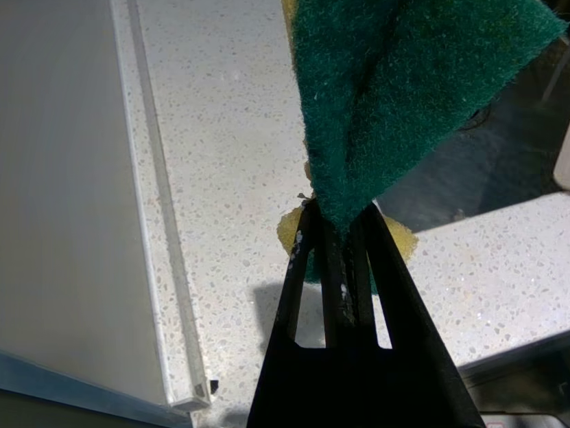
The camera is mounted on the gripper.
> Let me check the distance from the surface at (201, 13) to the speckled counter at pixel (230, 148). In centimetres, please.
Around 19.1 cm.
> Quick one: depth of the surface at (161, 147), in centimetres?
Around 38.0 cm.
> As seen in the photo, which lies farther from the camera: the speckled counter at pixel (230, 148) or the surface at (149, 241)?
The speckled counter at pixel (230, 148).
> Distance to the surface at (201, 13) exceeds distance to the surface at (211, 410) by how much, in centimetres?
Around 20.8 cm.
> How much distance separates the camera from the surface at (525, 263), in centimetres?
Around 31.2 cm.
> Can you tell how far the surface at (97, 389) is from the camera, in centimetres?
Around 16.6 cm.
